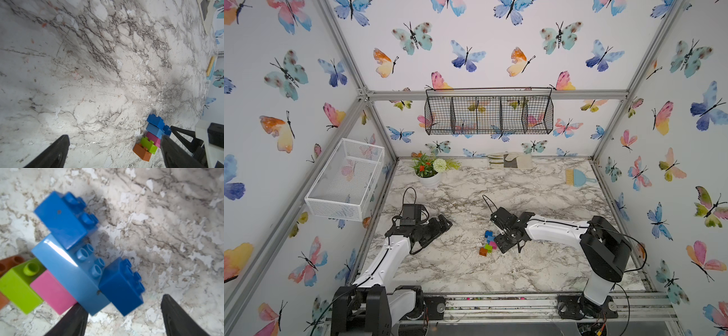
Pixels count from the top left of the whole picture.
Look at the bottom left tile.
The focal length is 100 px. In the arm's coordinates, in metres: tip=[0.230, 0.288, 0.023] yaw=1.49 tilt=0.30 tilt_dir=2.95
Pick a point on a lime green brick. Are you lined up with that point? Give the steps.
Lime green brick: at (16, 288)
Going straight down, the gripper lands at: (123, 289)
Gap right in the image ~ -0.074 m
Gap up in the image ~ 0.024 m
Image right, in the arm's axes = (cos(yaw), sin(yaw)) = (cos(1.49), sin(1.49)) = (0.081, 0.997)
Image up, in the arm's axes = (-sin(yaw), cos(yaw)) = (-0.997, 0.081)
Move = gap right * image right + gap up * image up = -0.074 * (0.081, 0.997) + 0.024 * (-0.997, 0.081) = (-0.030, -0.072) m
New position = tip + move = (0.230, 0.288) + (-0.030, -0.072) = (0.200, 0.216) m
Distance to move = sqrt((-0.030)**2 + (-0.072)**2) = 0.078 m
Lined up (within 0.02 m)? 0.078 >= 0.02, so no
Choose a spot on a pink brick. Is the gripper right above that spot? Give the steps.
Pink brick: at (52, 291)
Going straight down, the gripper lands at: (123, 289)
Gap right in the image ~ -0.052 m
Gap up in the image ~ 0.021 m
Image right, in the arm's axes = (cos(yaw), sin(yaw)) = (cos(1.49), sin(1.49)) = (0.081, 0.997)
Image up, in the arm's axes = (-sin(yaw), cos(yaw)) = (-0.997, 0.081)
Move = gap right * image right + gap up * image up = -0.052 * (0.081, 0.997) + 0.021 * (-0.997, 0.081) = (-0.025, -0.050) m
New position = tip + move = (0.230, 0.288) + (-0.025, -0.050) = (0.205, 0.238) m
Distance to move = sqrt((-0.025)**2 + (-0.050)**2) = 0.056 m
Lined up (within 0.02 m)? 0.056 >= 0.02, so no
